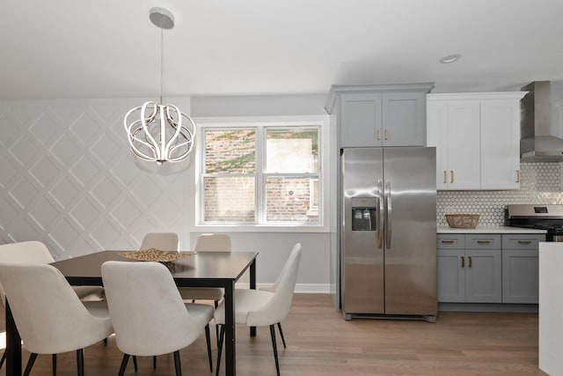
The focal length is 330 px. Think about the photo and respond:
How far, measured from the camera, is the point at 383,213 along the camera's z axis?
3270mm

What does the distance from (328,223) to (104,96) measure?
3.26 meters

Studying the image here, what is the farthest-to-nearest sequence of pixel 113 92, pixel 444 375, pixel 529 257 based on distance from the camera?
1. pixel 113 92
2. pixel 529 257
3. pixel 444 375

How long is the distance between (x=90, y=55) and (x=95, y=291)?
2.09 m

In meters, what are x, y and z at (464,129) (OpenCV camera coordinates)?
(2.01, -0.65, 3.66)

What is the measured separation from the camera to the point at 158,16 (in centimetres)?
234

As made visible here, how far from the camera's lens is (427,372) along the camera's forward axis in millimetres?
2281

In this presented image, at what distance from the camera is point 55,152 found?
435cm

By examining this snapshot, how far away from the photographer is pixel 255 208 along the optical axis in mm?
4309

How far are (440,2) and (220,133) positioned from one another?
2.90 meters

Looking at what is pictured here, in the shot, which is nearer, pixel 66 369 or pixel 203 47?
pixel 66 369

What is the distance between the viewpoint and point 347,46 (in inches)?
112

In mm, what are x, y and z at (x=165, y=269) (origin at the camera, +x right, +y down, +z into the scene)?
(-581, 406, 1672)

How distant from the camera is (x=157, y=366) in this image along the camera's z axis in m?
2.37

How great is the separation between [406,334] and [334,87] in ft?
8.05

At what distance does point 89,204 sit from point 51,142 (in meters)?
0.96

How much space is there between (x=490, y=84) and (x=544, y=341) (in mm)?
2701

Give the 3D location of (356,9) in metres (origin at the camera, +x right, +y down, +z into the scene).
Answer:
(0.52, -1.24, 2.31)

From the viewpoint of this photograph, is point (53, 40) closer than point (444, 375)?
No

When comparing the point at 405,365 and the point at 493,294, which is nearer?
the point at 405,365

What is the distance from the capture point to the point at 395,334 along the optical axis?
294 centimetres

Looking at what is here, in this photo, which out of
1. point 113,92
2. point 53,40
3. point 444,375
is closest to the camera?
point 444,375

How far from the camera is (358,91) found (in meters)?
3.45
